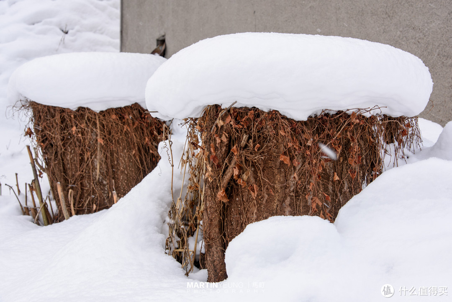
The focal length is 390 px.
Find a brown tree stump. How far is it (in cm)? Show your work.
Position in the image: (286, 166)
Opposite edges: (204, 195), (416, 121)
Size in the image = sqrt((416 - 204)^2 + (195 - 121)^2) = 225 px
Actual size ≈ 70.8 cm
Depth = focal length * actual size / size in the image = 390 * 70.8 / 225 = 122.7 cm
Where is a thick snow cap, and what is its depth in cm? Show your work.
Position in the image: (290, 75)
Opposite edges: (147, 82), (430, 78)
Size in the image = sqrt((430 - 147)^2 + (82 - 78)^2) = 283 px
Actual size ≈ 81.4 cm
Depth = focal length * actual size / size in the image = 390 * 81.4 / 283 = 112.2 cm
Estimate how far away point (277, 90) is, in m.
1.084
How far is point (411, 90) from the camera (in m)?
1.188
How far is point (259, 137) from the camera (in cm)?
119.5
